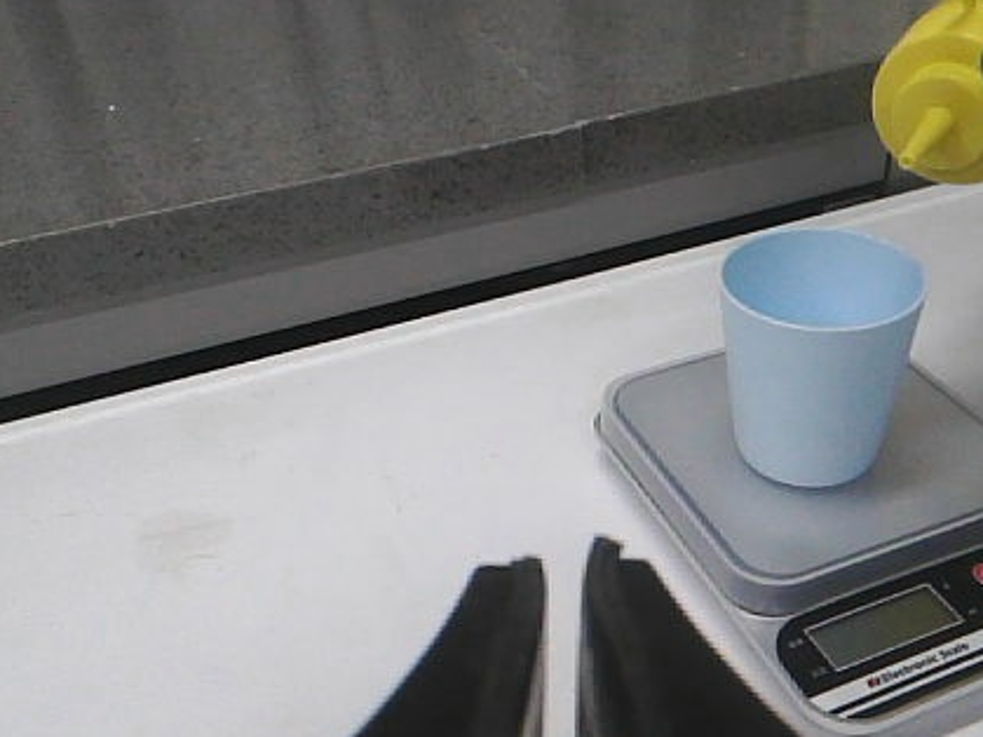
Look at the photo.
Input: What is the true length of the cup, not its size in pixels?
a) 18.4 cm
b) 5.6 cm
c) 33.6 cm
d) 10.1 cm
Output: d
